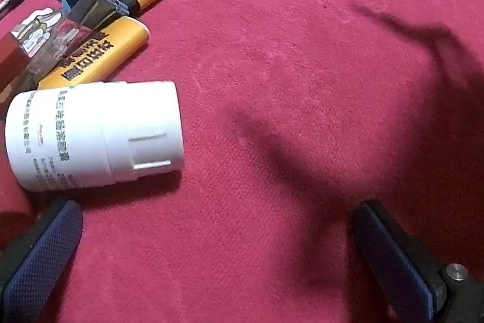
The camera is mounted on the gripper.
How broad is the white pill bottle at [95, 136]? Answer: That'd be about 34 mm.
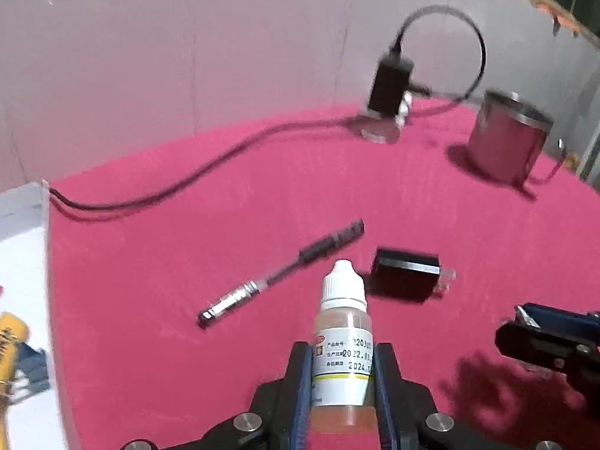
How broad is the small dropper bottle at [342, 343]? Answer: That'd be about 20 mm.
